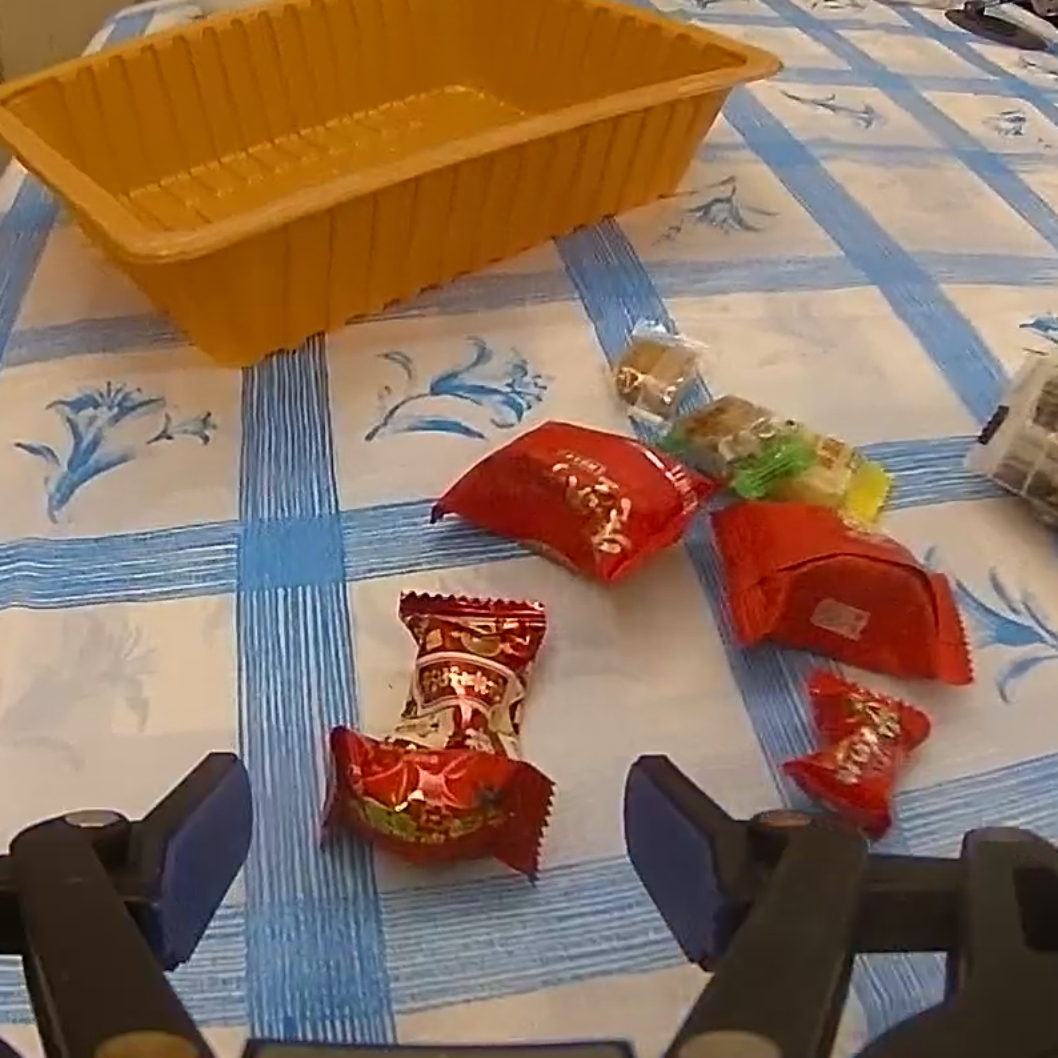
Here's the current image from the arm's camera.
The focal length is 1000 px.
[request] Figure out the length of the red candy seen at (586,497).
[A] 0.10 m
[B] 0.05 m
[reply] B
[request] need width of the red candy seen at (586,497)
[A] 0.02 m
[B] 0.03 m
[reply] B
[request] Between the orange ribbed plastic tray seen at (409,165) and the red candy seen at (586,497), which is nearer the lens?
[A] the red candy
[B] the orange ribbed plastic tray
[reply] A
